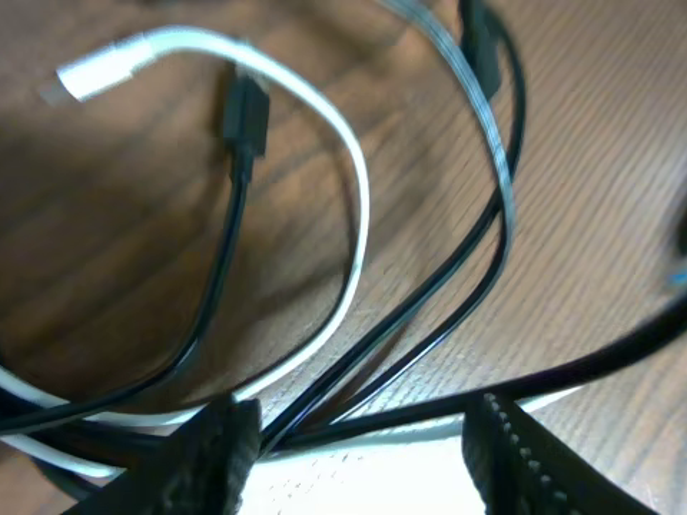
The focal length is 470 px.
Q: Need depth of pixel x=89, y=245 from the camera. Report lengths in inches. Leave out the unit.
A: 5.2
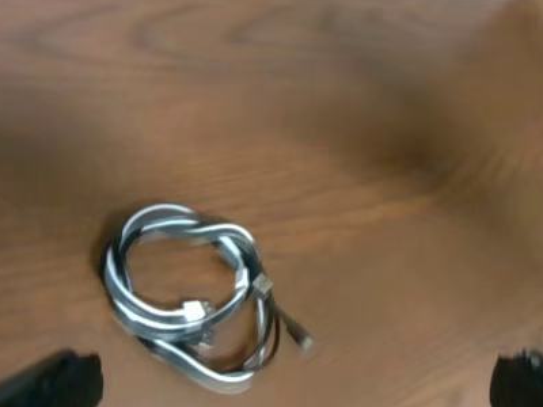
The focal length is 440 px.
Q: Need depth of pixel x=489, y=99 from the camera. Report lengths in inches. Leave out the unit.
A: 25.6
